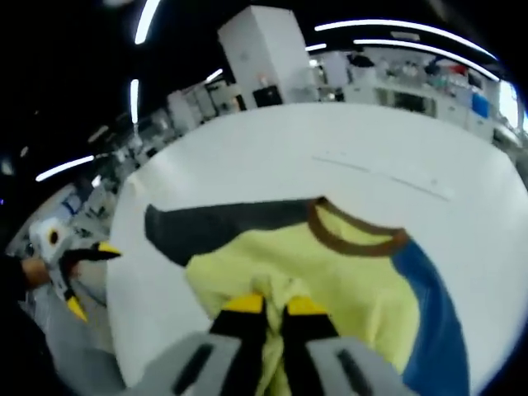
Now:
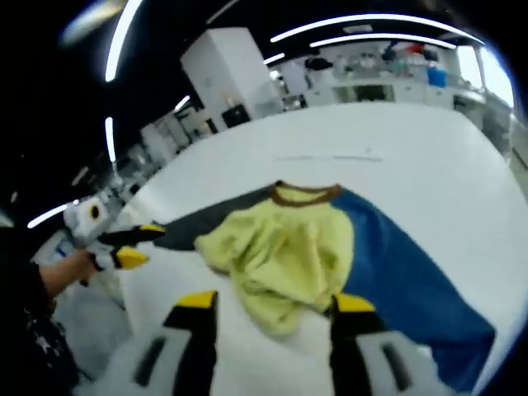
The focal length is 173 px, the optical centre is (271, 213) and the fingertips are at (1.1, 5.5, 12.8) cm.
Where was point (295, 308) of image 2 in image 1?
out of view
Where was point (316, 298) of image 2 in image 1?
out of view
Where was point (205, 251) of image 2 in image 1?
[198, 282]
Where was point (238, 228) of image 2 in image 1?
[250, 260]
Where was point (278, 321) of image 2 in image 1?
out of view
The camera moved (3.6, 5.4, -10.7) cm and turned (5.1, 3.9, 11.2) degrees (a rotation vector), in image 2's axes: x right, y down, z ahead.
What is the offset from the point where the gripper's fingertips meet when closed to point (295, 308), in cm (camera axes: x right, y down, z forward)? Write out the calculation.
Match in image 1: out of view, so can't triangulate
Estimated depth: about 16.5 cm
Right of the camera: about 2.6 cm
Down from the camera: about 10.1 cm
From the fingertips = (right, down, depth) - fingertips = (2.6, 10.1, 16.5) - (1.1, 5.5, 12.8) = (1.5, 4.6, 3.7) cm
If I closed now, would that point be between the fingertips? no
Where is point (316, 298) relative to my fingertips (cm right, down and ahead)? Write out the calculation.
Match in image 1: out of view, so can't triangulate
Estimated depth: about 16.1 cm
Right of the camera: about 4.7 cm
Down from the camera: about 8.8 cm
From the fingertips = (right, down, depth) - fingertips = (4.7, 8.8, 16.1) - (1.1, 5.5, 12.8) = (3.6, 3.3, 3.3) cm
If I closed now, would that point be between the fingertips? no
